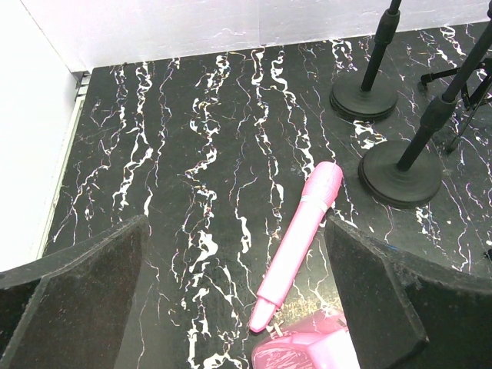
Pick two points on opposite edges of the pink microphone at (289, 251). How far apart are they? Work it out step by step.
True size ≈ 23.2 cm
Opposite edges: (251, 329), (334, 164)
Apparent size = √((334 - 251)² + (329 - 164)²) = 185 px
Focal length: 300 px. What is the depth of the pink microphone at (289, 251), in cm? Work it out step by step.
Depth = focal length · true size / apparent size = 300 · 23.2 / 185 = 37.6 cm
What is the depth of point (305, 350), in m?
0.170
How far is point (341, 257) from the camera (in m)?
0.128
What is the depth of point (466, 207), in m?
0.403
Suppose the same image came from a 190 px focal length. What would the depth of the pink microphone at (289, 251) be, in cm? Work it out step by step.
Depth = focal length · true size / apparent size = 190 · 23.2 / 185 = 23.8 cm
